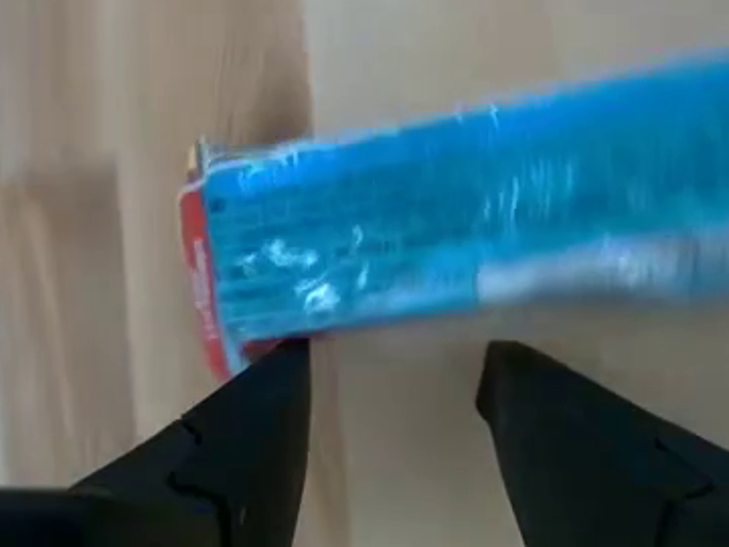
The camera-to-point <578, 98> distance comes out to 8.9 centimeters.
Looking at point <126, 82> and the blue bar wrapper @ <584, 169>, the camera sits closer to the blue bar wrapper @ <584, 169>.
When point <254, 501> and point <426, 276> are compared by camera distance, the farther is point <426, 276>.
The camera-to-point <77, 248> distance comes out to 12.9 centimeters.
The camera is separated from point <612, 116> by 8.8 centimeters.
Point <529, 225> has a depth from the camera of 9.1 centimeters.
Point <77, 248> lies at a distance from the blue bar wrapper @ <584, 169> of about 9.6 centimeters.
